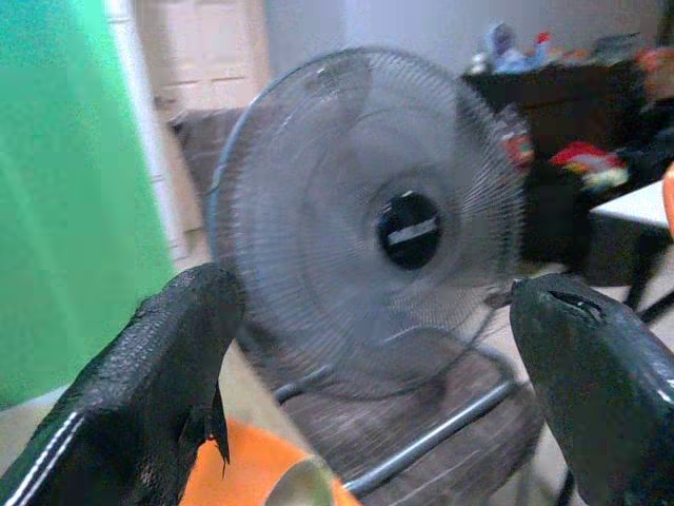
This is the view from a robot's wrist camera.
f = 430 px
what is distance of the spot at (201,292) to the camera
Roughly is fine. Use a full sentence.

The spot at (201,292) appears at a camera distance of 3 in.

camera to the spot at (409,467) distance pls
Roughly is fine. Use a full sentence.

Relative to the camera, the spot at (409,467) sits at a depth of 23 in.

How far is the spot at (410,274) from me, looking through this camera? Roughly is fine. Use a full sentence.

From where the picture was taken, the spot at (410,274) is about 20 in away.

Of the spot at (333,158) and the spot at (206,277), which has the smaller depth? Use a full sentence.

Between the spot at (206,277) and the spot at (333,158), the nearer to the camera turns out to be the spot at (206,277).

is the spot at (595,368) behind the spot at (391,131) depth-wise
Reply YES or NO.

NO

